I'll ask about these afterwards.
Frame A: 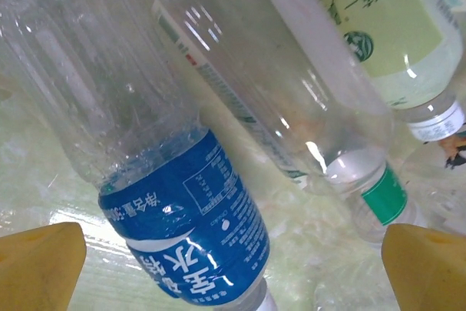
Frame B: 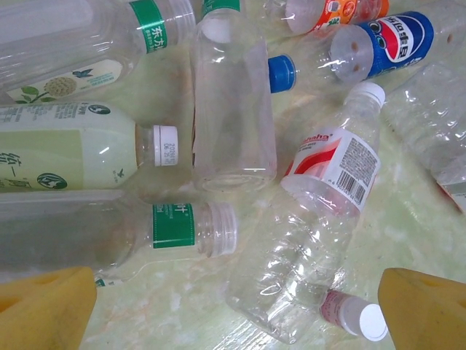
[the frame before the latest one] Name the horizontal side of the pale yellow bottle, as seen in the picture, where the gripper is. left
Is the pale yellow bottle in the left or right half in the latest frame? left
